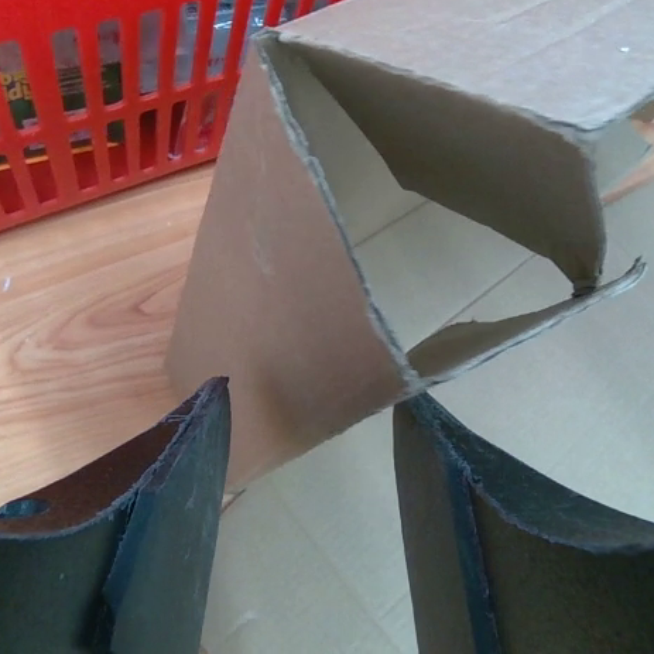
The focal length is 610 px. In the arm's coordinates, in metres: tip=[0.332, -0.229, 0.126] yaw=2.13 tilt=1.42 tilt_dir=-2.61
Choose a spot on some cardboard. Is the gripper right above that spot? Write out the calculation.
Cardboard: at (451, 92)
Spot straight below the gripper: (309, 392)
Gap right in the image ≈ 0.004 m
Gap up in the image ≈ 0.013 m
Image right, in the arm's axes = (cos(yaw), sin(yaw)) = (cos(2.13), sin(2.13)) = (-0.531, 0.848)
Image up, in the arm's axes = (-sin(yaw), cos(yaw)) = (-0.848, -0.531)
Move = gap right · image right + gap up · image up = 0.004 · (-0.531, 0.848) + 0.013 · (-0.848, -0.531) = (-0.013, -0.004) m
Target = tip + move = (0.332, -0.229) + (-0.013, -0.004) = (0.319, -0.233) m
Distance to move = √((-0.013)² + (-0.004)²) = 0.014 m
Lined up (within 0.02 m)? 0.014 < 0.02, so yes
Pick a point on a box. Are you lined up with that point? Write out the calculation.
Box: at (417, 262)
Spot straight below the gripper: (309, 392)
Gap right in the image ≈ 0.077 m
Gap up in the image ≈ 0.128 m
Image right, in the arm's axes = (cos(yaw), sin(yaw)) = (cos(2.13), sin(2.13)) = (-0.531, 0.848)
Image up, in the arm's axes = (-sin(yaw), cos(yaw)) = (-0.848, -0.531)
Move = gap right · image right + gap up · image up = 0.077 · (-0.531, 0.848) + 0.128 · (-0.848, -0.531) = (-0.149, -0.003) m
Target = tip + move = (0.332, -0.229) + (-0.149, -0.003) = (0.183, -0.232) m
Distance to move = √((-0.149)² + (-0.003)²) = 0.149 m
Lined up (within 0.02 m)? 0.149 ≥ 0.02, so no
